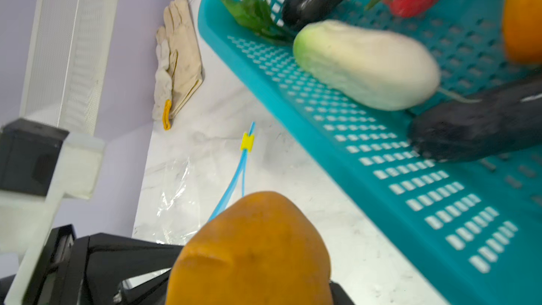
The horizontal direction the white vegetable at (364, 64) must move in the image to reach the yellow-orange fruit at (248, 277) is left.
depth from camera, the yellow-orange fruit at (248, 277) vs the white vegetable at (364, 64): closer
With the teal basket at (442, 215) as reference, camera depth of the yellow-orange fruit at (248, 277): closer.
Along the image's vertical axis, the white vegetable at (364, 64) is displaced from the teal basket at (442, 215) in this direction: up.
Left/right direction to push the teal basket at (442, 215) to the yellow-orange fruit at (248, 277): left.
